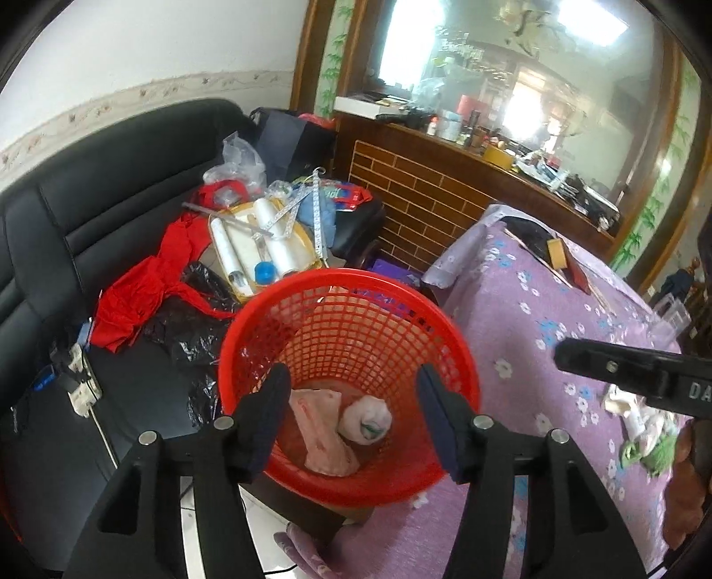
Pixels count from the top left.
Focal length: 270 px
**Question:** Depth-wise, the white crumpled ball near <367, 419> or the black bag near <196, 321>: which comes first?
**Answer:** the white crumpled ball

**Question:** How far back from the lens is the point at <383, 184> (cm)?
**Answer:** That's 103 cm.

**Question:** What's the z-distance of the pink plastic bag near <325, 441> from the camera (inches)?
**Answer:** 12 in.

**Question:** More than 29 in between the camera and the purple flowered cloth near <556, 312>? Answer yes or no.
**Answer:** No

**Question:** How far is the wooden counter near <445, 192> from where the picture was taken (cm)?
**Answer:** Its depth is about 90 cm.

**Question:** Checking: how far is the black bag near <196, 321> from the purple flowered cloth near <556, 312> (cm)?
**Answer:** ~76 cm

